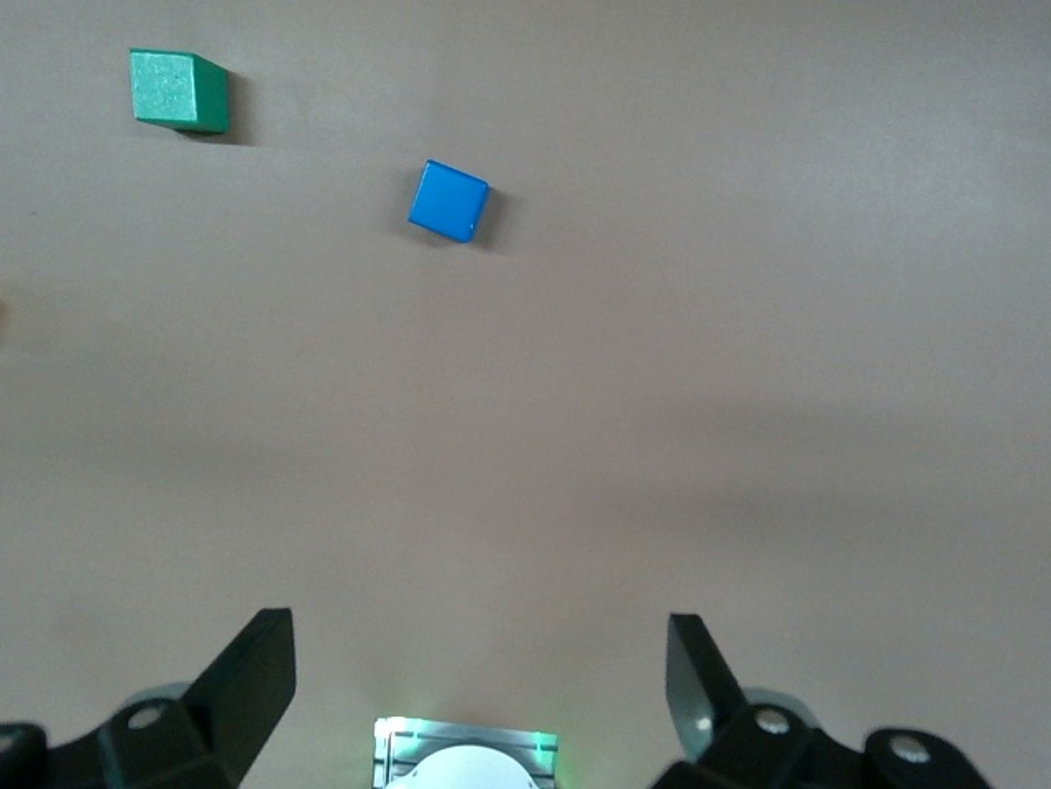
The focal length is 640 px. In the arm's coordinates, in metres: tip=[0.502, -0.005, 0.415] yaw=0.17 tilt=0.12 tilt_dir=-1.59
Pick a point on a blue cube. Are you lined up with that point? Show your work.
Blue cube: pixel (450, 196)
Where the gripper would land: (523, 355)
Offset right in the image: about -0.053 m
Offset up in the image: about 0.134 m
Image right, in the arm's axes = (cos(yaw), sin(yaw)) = (cos(0.17), sin(0.17)) = (0.986, 0.169)
Image up, in the arm's axes = (-sin(yaw), cos(yaw)) = (-0.169, 0.986)
Move = offset right * image right + offset up * image up = -0.053 * (0.986, 0.169) + 0.134 * (-0.169, 0.986) = (-0.075, 0.123) m
New position = tip + move = (0.502, -0.005) + (-0.075, 0.123) = (0.427, 0.118) m
Distance to move = sqrt((-0.075)^2 + 0.123^2) = 0.144 m
Lined up (within 0.02 m)? 0.144 >= 0.02, so no
